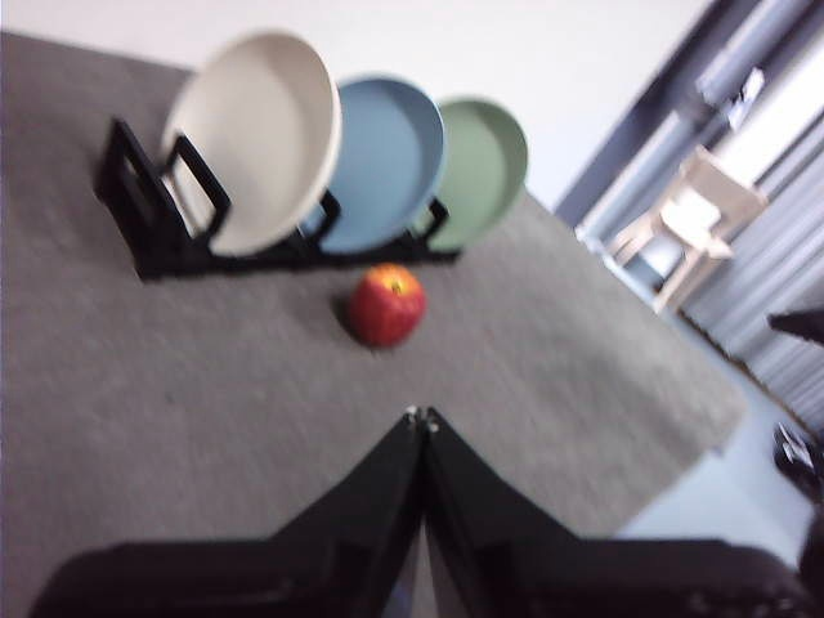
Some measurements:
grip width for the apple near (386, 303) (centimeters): 6.5
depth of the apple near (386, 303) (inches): 20.1
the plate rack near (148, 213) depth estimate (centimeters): 48.5
